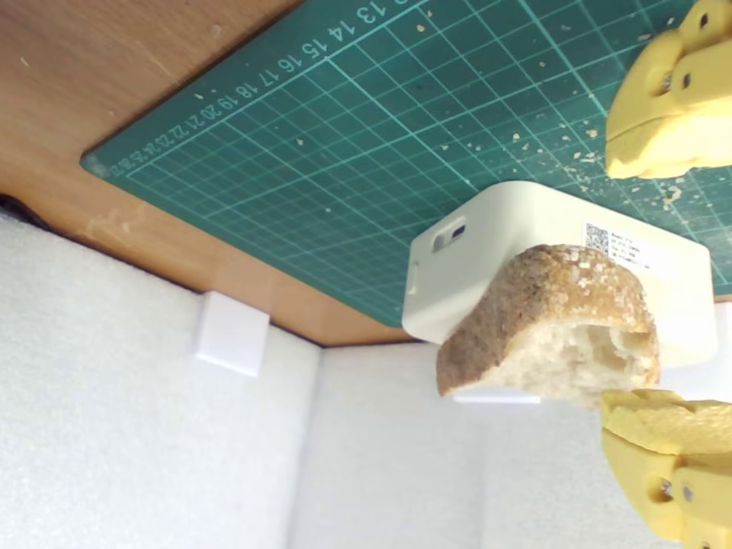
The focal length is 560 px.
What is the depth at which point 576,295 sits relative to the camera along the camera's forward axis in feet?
0.72

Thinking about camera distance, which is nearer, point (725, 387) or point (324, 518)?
point (725, 387)

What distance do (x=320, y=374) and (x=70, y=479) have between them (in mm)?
282

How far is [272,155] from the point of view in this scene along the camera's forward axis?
0.986 ft

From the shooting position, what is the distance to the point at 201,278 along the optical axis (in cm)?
50.0

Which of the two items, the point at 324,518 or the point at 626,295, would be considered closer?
the point at 626,295

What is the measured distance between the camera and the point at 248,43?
232 millimetres

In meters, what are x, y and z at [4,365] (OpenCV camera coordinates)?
(-0.269, 0.068, 0.392)

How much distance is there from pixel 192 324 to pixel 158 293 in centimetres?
4.5

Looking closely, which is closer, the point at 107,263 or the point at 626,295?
the point at 626,295

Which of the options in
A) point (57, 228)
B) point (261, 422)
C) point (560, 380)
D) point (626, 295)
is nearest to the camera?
point (626, 295)

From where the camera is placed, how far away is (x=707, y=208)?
296 mm

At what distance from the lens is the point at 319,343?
63.4cm

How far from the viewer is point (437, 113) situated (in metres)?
0.26

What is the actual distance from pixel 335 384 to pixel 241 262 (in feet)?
0.70

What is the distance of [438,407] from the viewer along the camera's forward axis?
52.1 cm

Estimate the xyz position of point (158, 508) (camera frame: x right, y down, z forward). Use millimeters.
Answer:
(-176, 199, 457)

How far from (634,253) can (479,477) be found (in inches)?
9.72

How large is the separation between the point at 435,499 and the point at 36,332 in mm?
355

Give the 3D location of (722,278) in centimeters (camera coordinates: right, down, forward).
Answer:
(21.0, 0.3, 36.0)

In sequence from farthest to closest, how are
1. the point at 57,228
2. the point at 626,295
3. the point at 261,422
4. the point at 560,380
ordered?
the point at 261,422
the point at 57,228
the point at 560,380
the point at 626,295

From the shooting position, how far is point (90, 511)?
417 mm

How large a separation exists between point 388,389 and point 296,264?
0.638 feet
